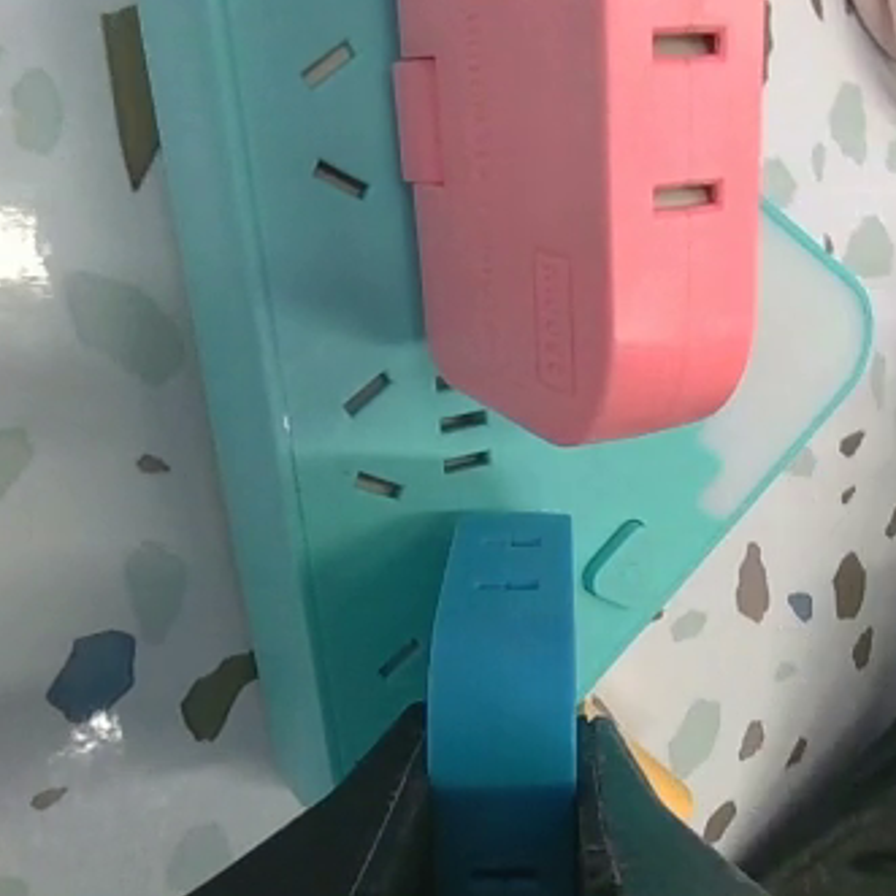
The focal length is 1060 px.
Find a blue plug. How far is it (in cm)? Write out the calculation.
Pixel: (507, 710)
Edge pixels: (431, 785), (575, 785)
Size in the image = 575 − 431 = 144 px
Physical size ≈ 1.6 cm
Distance from the camera = focal length × physical size ÷ size in the image = 1060 × 1.6 ÷ 144 = 11.8 cm
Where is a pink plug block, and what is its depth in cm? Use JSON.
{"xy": [580, 142], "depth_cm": 9.7}
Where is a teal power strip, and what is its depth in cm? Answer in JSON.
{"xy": [269, 304], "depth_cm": 13.1}
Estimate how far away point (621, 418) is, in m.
0.107
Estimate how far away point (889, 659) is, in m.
0.310
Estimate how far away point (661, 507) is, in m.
0.178
